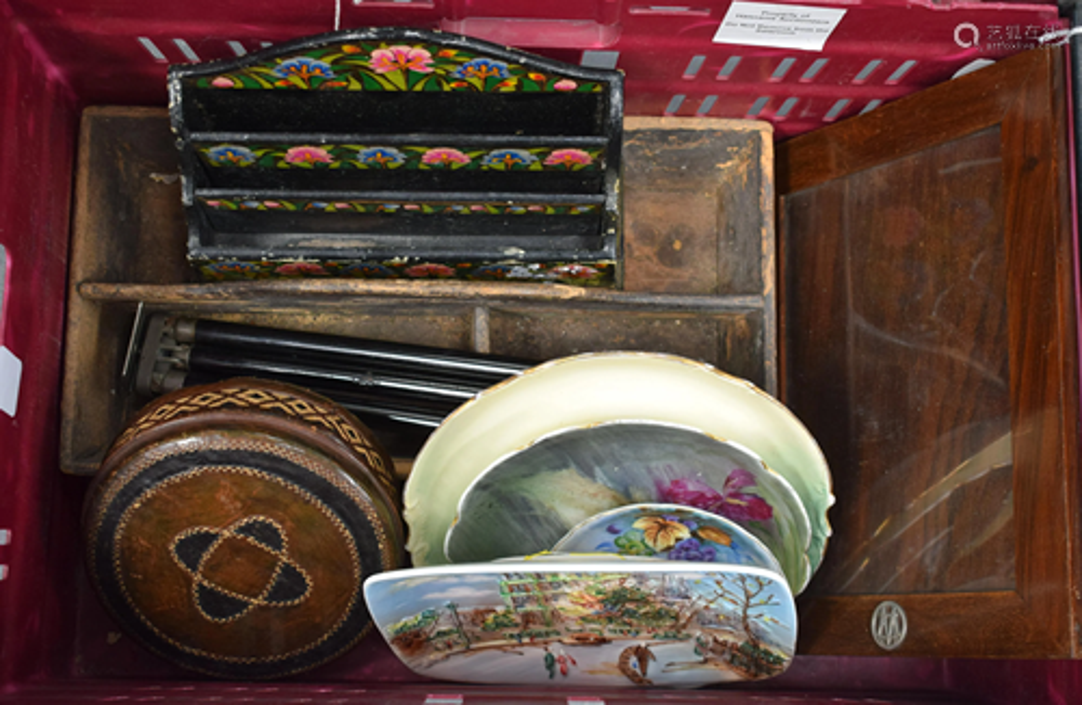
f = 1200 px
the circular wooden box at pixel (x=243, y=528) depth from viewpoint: 56.2cm.
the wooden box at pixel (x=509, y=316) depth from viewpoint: 69.1cm.
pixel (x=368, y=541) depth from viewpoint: 56.1cm.
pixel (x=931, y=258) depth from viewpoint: 58.0cm.
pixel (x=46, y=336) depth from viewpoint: 61.6cm.
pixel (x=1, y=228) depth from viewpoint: 57.1cm.
